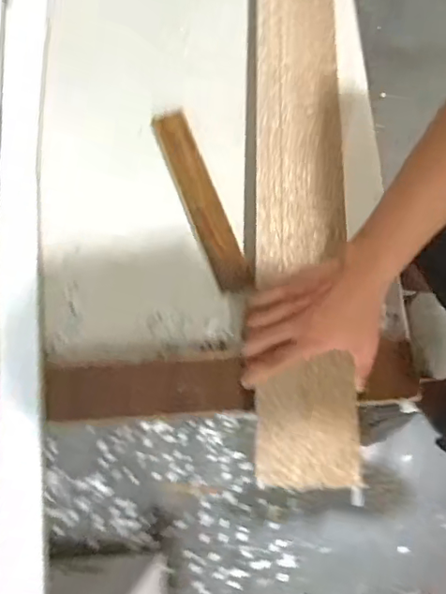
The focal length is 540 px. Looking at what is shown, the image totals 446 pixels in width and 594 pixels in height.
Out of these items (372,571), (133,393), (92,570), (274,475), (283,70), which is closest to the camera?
(274,475)

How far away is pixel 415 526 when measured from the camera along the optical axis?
1.349m

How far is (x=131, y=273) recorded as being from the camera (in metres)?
0.676

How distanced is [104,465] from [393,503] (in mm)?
731

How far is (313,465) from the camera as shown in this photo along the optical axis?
21.90 inches

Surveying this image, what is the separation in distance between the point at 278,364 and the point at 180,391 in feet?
0.421

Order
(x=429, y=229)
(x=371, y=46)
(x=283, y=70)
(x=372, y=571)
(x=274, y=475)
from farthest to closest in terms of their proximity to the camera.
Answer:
(x=371, y=46)
(x=372, y=571)
(x=283, y=70)
(x=274, y=475)
(x=429, y=229)

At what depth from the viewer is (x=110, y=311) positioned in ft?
2.196

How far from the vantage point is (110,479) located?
4.632 feet

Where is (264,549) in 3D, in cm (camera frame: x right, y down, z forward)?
(10.6, 60.0, 135.0)

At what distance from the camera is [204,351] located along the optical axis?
25.58 inches

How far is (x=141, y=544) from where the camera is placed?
1.362m

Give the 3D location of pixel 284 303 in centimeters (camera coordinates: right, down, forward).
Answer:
(6.9, 0.4, 58.8)

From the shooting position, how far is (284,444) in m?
0.561

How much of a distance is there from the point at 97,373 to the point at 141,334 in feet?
0.215

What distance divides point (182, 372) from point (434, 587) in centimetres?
103.7

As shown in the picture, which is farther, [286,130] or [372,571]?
[372,571]

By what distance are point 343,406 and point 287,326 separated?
0.343 ft

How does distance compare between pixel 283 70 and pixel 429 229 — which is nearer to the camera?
pixel 429 229

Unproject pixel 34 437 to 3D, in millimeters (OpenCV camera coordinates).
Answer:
(-215, 158, 652)

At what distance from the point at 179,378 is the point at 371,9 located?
1.560 meters

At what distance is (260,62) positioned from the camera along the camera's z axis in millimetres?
714

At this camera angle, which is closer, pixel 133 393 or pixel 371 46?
pixel 133 393
